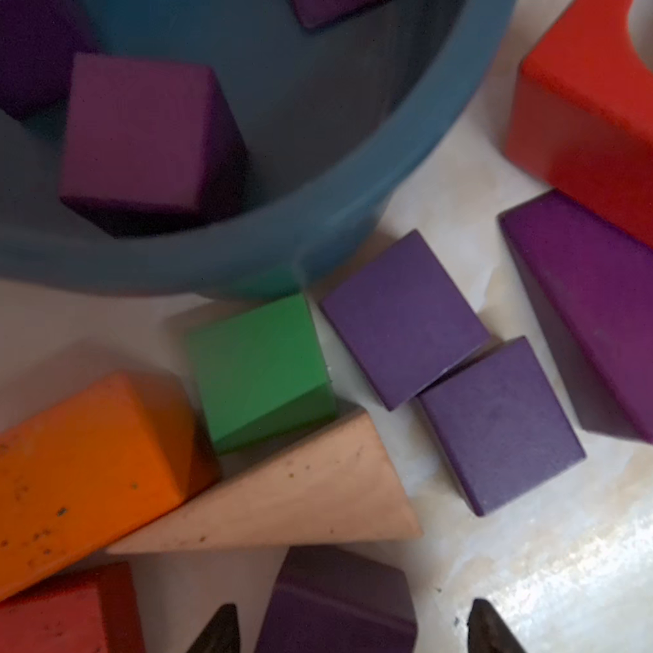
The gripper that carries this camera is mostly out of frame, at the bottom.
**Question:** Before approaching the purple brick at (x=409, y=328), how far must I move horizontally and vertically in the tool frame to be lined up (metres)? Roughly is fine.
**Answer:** The gripper should go 0.01 metres right and 0.05 metres up.

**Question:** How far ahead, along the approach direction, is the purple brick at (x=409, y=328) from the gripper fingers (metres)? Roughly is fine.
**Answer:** Around 0.03 metres forward.

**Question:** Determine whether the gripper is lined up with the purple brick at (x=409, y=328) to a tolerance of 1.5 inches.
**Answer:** No.

